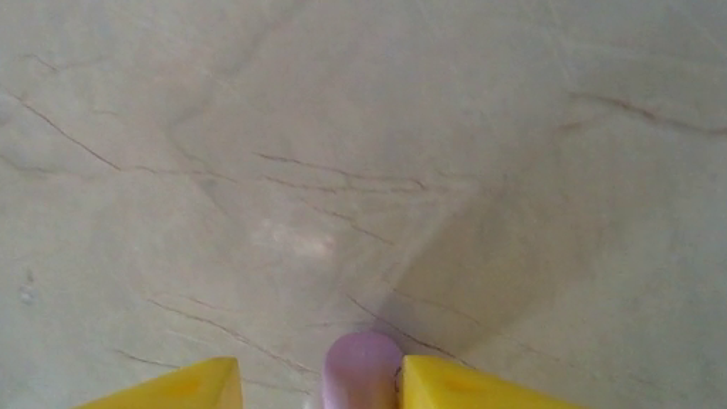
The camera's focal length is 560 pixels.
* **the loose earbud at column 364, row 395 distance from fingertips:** 10 millimeters
